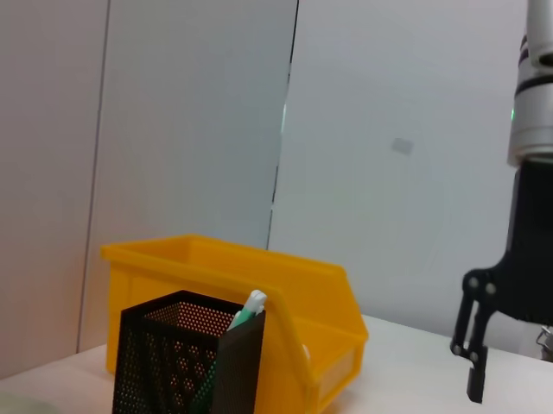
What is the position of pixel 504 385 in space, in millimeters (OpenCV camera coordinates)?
(258, 196, 588)

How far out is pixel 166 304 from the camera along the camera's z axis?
0.38 metres

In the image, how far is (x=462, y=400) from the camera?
53.4cm

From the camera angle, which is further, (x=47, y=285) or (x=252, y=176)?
(x=252, y=176)

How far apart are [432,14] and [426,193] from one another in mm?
267

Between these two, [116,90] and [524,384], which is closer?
[116,90]

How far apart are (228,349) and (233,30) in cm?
50.1

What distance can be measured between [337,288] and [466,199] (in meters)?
0.35

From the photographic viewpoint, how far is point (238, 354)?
0.34m

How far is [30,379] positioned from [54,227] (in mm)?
135

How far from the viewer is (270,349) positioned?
40.3 centimetres

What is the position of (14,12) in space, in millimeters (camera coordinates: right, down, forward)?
(-201, -155, 417)

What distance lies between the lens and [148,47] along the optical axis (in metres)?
0.56

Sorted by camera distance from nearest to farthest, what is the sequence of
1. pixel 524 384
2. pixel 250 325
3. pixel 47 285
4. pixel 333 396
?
pixel 250 325 < pixel 333 396 < pixel 47 285 < pixel 524 384

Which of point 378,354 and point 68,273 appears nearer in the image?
point 68,273

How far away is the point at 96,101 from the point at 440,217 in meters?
0.52

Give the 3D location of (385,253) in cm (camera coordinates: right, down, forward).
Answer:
(17.9, 6.8, 81.7)

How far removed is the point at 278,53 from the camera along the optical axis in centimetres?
82.9

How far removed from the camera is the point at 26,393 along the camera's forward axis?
1.443 feet

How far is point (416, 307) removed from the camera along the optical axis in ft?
2.63

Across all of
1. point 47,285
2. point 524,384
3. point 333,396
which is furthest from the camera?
point 524,384

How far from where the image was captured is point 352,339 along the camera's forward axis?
495mm

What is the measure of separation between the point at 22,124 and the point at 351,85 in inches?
20.85
